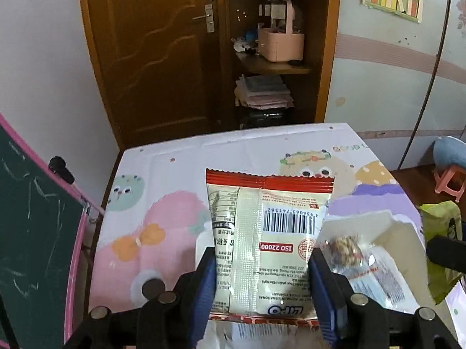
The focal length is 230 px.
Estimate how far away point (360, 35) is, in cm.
77.5
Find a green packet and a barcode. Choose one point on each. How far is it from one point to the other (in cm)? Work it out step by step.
Green packet: pixel (440, 218), depth ≈ 11.7 cm
Barcode: pixel (276, 221), depth ≈ 11.3 cm
Difference across the image ≈ 10.8 cm
Depth difference = 11.7 - 11.3 = 0.4 cm
Distance = √(difference across the image² + depth difference²) = √(10.8² + 0.4²) = 10.8 cm
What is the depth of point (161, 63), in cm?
123.0
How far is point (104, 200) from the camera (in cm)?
123.2
